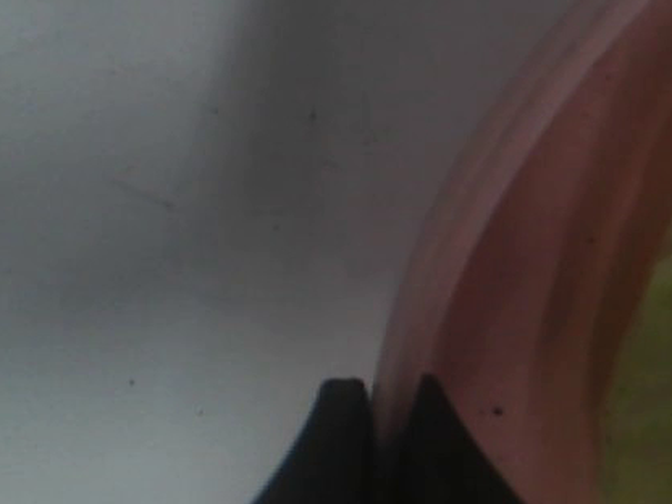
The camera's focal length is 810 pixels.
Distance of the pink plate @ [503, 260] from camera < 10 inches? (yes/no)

yes

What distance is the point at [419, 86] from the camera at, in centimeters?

15.3 centimeters or so.

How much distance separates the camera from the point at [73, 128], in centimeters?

About 13.7 centimeters.

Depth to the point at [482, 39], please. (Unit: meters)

0.153 meters, roughly.

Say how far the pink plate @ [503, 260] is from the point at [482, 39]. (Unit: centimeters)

That's roughly 5.3 centimeters.

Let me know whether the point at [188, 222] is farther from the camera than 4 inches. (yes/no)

yes

